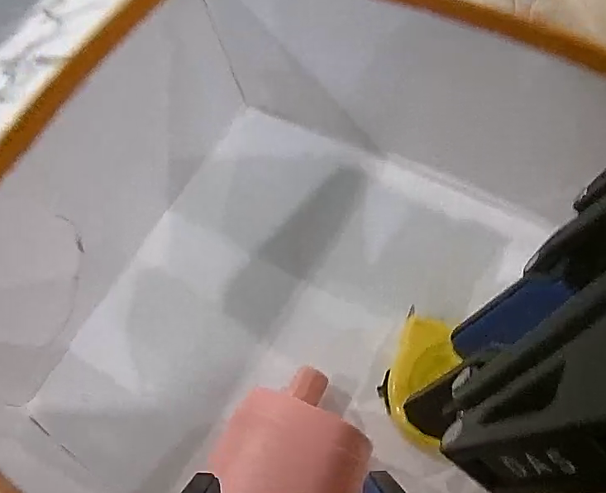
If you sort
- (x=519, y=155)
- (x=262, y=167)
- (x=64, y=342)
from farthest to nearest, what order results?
(x=262, y=167), (x=64, y=342), (x=519, y=155)

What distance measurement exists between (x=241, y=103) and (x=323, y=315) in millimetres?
131

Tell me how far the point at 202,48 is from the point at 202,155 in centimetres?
6.0

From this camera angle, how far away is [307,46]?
0.871 ft

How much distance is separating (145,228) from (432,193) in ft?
0.470

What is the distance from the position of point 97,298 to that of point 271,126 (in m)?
0.128

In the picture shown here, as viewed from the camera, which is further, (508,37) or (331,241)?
(331,241)

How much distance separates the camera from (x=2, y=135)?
0.218 meters

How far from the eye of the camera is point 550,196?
25.2 centimetres

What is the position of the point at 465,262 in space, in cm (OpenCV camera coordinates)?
(7.3, 0.6, 27.2)

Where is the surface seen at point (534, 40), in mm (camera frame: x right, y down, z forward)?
(76, -71, 188)

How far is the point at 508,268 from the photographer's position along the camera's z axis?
0.266 metres

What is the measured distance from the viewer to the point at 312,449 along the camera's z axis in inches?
7.64

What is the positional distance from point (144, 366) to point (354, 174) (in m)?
0.137

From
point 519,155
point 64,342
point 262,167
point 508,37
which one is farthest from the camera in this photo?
point 262,167

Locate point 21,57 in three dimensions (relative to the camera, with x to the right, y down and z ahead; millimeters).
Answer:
(-216, -154, 433)

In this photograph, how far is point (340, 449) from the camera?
0.197 metres

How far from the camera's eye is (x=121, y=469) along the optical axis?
25.3 cm

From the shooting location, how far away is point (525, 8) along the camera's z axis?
0.998 ft

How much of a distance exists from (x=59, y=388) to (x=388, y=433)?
0.517 ft

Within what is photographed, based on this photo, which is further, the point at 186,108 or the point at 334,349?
the point at 186,108

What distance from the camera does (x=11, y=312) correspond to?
0.820 feet
